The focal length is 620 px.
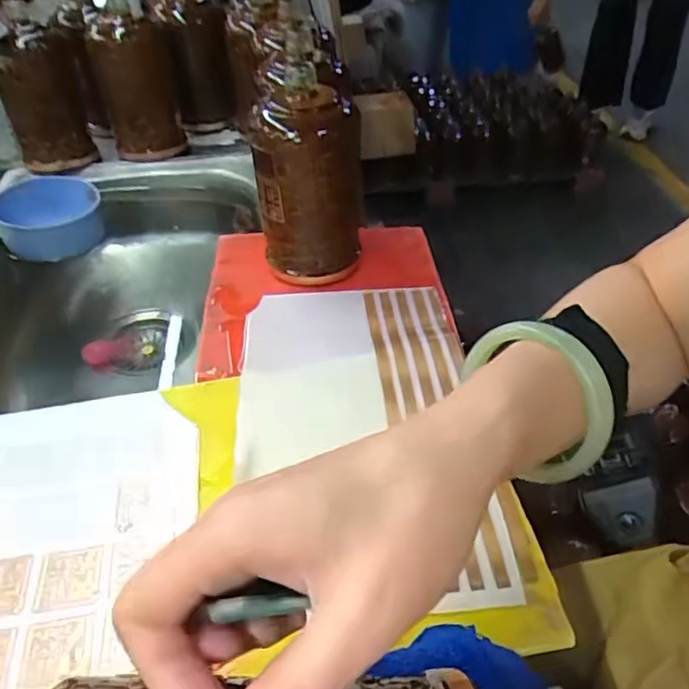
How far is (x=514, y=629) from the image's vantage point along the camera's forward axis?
33.0cm

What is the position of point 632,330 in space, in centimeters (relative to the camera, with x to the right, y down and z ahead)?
(15.8, -0.8, 33.8)

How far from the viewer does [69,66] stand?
0.77 metres

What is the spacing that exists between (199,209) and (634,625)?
0.69 meters

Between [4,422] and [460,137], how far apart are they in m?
1.98

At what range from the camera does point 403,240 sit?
0.65 metres

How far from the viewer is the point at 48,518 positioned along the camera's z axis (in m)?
0.39

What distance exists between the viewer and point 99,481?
1.341 feet

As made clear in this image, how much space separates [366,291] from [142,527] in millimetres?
287

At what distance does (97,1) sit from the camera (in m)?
0.81

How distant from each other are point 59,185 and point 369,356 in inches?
17.41

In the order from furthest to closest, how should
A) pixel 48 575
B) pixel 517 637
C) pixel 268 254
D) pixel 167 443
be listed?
pixel 268 254 > pixel 167 443 > pixel 48 575 > pixel 517 637

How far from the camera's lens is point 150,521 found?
38.7 cm

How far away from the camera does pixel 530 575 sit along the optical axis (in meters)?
0.36

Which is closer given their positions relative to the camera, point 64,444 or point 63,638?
point 63,638

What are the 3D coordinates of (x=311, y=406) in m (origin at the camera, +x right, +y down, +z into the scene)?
(-0.024, 0.045, 0.451)

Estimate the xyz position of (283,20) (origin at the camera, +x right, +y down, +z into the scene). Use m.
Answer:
(-0.066, -0.348, 0.677)

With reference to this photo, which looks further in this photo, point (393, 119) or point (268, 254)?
point (393, 119)

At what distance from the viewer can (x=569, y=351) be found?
267mm

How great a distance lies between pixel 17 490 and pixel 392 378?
270 millimetres

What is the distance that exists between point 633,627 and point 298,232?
387 mm

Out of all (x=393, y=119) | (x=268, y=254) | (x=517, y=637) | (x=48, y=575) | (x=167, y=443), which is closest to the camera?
(x=517, y=637)

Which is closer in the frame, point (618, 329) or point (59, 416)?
point (618, 329)
